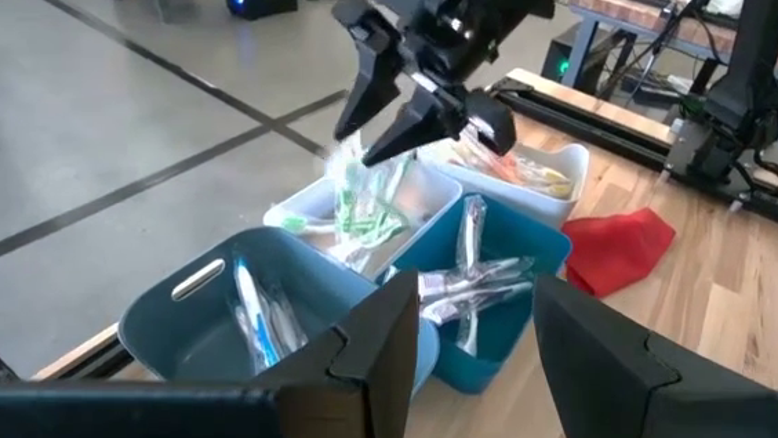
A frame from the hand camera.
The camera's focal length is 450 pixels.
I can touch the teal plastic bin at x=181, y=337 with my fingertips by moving 8.5 in to the left, 6.0 in down and 8.0 in forward.
